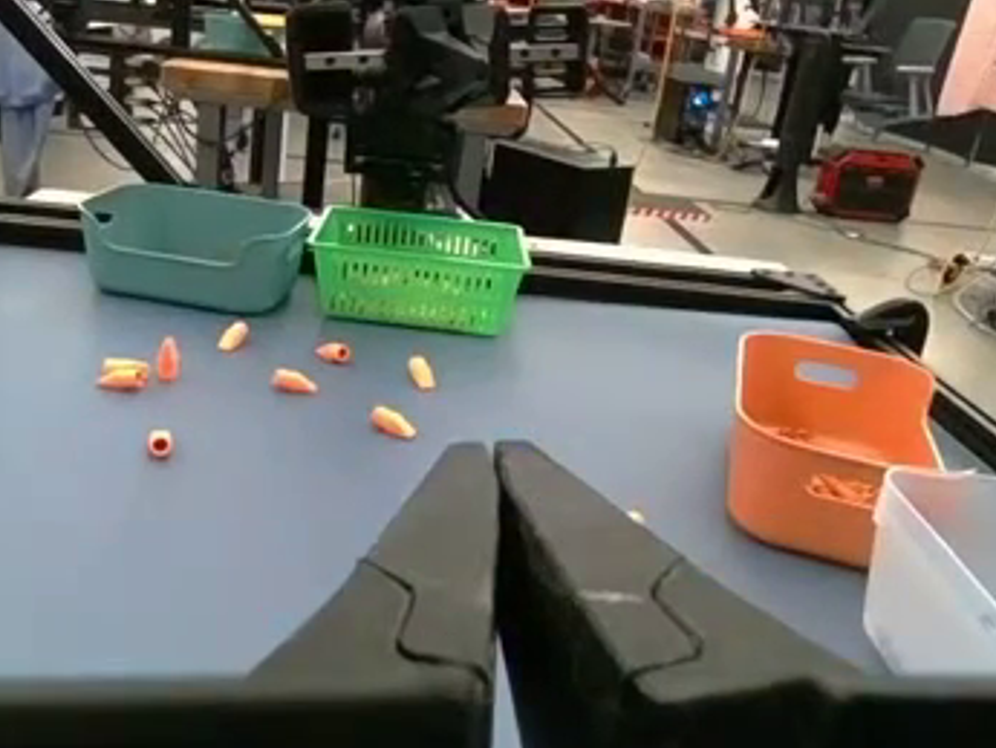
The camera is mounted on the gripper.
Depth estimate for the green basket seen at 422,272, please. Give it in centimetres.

64.6 centimetres

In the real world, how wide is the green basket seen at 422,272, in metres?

0.138 metres

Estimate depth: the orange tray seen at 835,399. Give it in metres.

0.543 metres

